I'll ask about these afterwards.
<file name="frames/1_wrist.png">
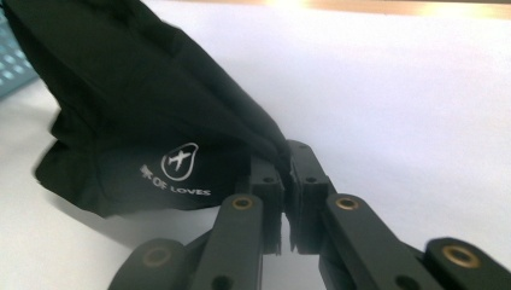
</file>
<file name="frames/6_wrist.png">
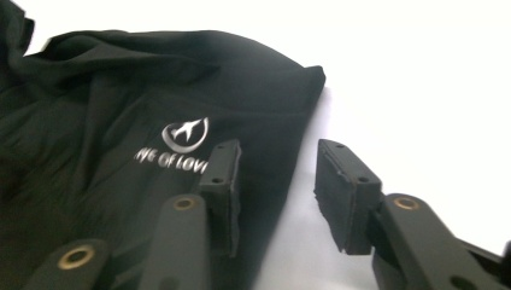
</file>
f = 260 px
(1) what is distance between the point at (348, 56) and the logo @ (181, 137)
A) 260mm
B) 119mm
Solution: B
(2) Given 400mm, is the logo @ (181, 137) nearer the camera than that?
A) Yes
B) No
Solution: A
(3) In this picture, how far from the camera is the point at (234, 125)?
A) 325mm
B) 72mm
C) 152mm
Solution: C
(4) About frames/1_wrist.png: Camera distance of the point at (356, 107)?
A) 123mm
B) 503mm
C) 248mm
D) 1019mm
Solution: C
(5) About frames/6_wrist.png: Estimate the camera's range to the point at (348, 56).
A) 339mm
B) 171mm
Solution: B
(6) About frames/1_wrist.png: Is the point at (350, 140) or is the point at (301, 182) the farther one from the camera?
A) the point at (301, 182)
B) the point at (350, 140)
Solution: B
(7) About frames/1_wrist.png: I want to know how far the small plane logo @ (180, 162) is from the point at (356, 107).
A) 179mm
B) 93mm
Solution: A
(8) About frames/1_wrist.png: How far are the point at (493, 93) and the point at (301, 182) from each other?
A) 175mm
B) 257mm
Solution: B
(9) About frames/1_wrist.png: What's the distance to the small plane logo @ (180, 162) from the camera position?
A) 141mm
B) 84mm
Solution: A
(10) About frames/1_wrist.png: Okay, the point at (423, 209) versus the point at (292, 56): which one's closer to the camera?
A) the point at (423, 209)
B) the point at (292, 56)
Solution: A
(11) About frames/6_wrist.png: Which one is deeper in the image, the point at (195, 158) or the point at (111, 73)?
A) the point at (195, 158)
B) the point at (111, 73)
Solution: B
